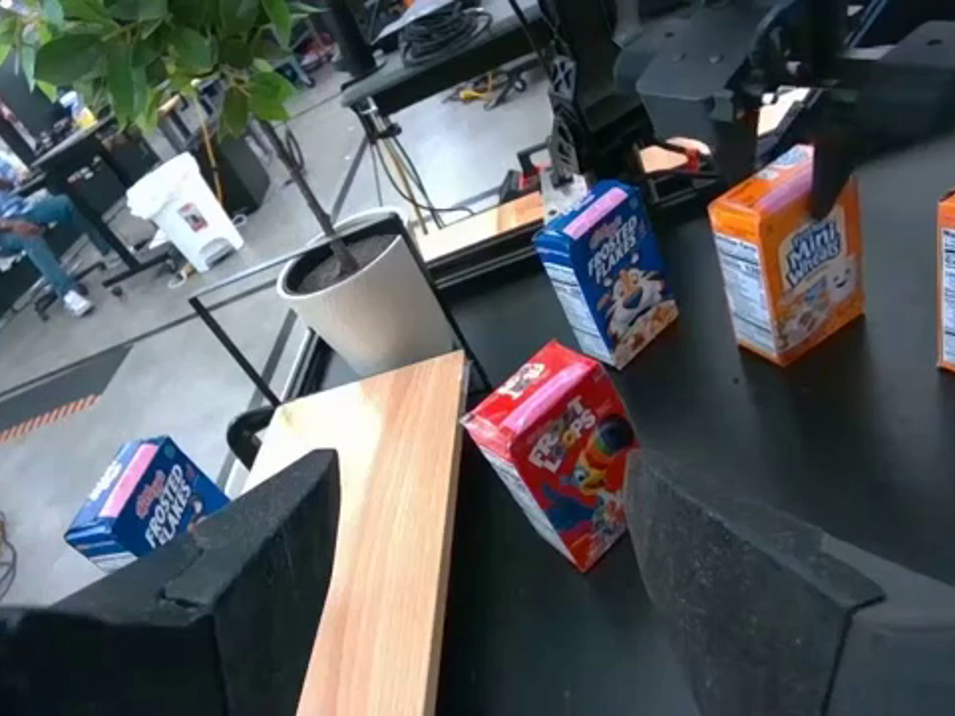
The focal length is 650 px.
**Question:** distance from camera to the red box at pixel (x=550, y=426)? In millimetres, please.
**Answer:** 339 millimetres

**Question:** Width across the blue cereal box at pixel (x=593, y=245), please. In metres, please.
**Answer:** 0.082 metres

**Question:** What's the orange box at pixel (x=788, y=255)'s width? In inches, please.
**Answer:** 3.3 inches

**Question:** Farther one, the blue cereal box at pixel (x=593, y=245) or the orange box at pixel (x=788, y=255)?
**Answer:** the blue cereal box

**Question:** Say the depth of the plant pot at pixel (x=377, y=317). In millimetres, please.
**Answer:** 545 millimetres

